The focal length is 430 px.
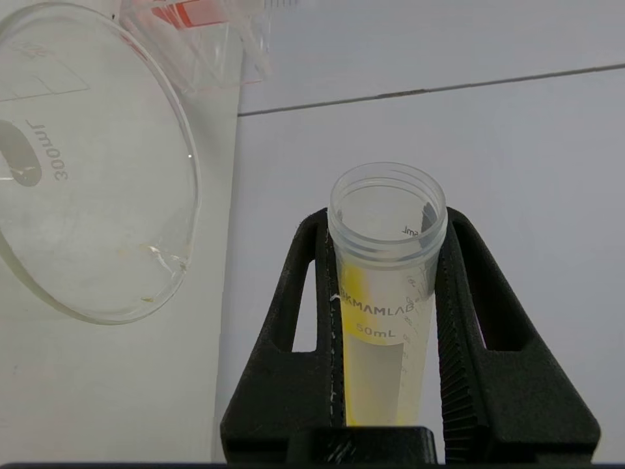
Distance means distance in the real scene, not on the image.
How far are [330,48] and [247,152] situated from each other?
0.14 metres

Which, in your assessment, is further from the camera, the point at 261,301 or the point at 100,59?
the point at 261,301

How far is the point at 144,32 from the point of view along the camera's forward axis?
11.71 inches

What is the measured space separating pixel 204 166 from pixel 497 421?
348 mm

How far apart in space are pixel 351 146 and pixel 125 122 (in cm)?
20.6

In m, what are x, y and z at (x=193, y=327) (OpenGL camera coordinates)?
(-0.092, -0.073, -0.338)

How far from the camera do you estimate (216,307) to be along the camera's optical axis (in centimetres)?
37.8

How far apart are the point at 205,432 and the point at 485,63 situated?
415mm

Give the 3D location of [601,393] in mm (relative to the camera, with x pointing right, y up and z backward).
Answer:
(216, -119, -296)

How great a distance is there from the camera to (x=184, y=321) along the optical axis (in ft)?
1.07

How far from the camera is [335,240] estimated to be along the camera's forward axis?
0.369ft

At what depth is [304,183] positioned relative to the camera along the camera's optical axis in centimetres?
41.5

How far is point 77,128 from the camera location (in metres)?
0.24

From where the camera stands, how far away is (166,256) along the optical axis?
0.31m

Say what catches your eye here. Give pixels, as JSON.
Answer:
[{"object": "red tube", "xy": [180, 13]}, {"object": "clear test tube", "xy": [385, 287]}]

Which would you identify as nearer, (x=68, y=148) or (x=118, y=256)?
(x=68, y=148)

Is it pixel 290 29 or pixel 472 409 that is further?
pixel 290 29

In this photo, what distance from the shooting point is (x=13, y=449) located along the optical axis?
19.2 centimetres
